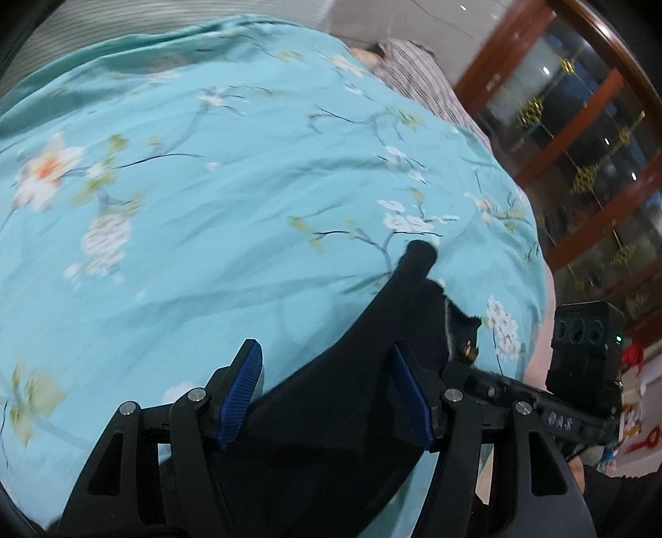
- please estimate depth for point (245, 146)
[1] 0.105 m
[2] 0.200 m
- 2
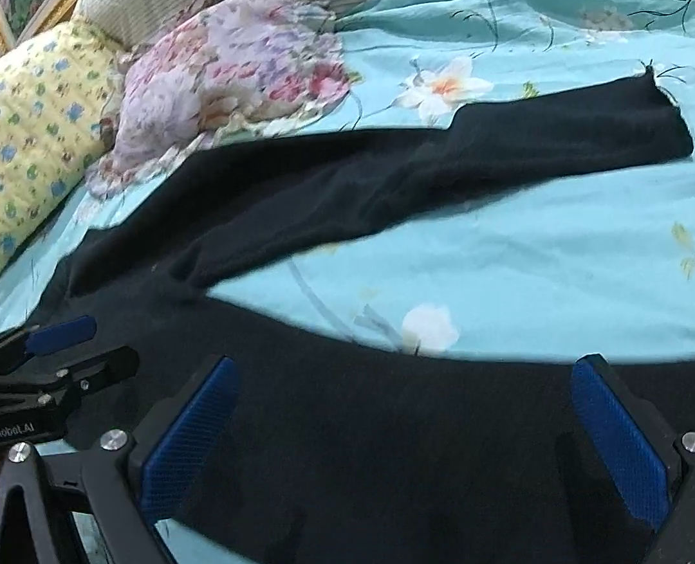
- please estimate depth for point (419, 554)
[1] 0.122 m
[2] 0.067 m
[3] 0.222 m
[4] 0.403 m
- 1
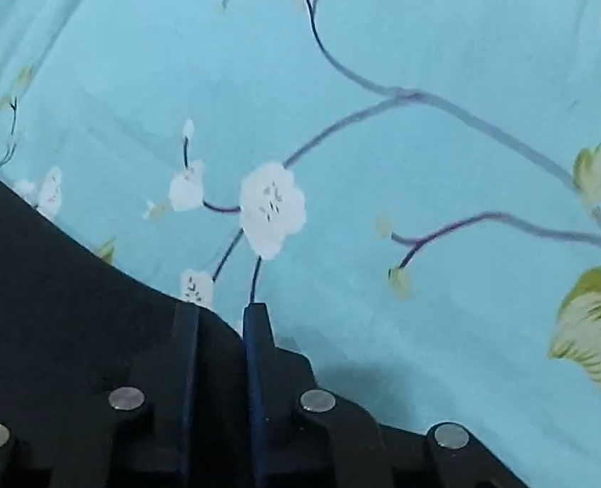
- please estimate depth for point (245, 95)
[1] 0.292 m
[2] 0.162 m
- 2
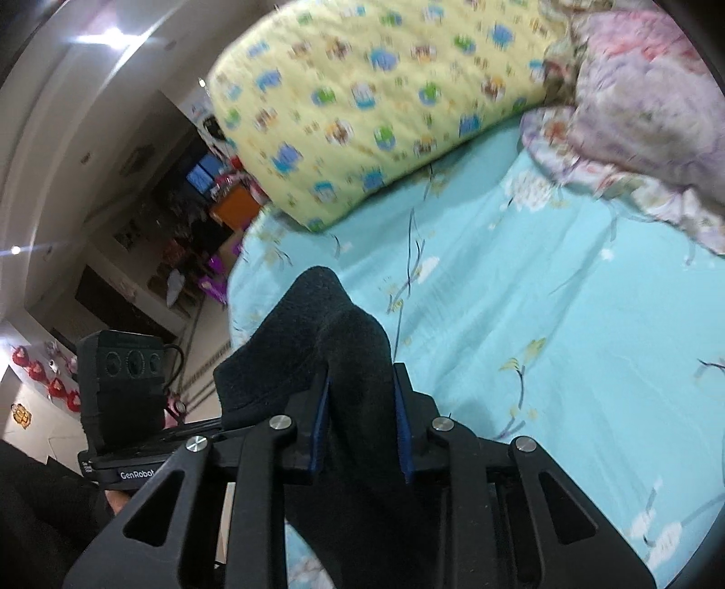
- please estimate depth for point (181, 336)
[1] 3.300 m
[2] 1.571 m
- 1
